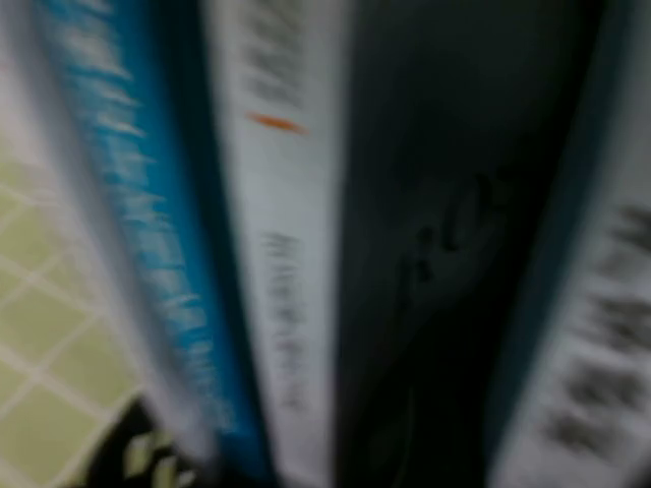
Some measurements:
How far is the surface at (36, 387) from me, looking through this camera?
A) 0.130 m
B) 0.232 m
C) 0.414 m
B
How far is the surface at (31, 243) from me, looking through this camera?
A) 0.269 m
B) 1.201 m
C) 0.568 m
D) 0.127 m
A
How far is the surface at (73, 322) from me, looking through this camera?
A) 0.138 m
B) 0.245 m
B
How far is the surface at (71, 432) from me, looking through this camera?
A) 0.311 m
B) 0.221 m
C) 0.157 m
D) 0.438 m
B
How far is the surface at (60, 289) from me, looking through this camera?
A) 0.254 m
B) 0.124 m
A
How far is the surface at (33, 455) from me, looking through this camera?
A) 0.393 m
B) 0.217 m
B
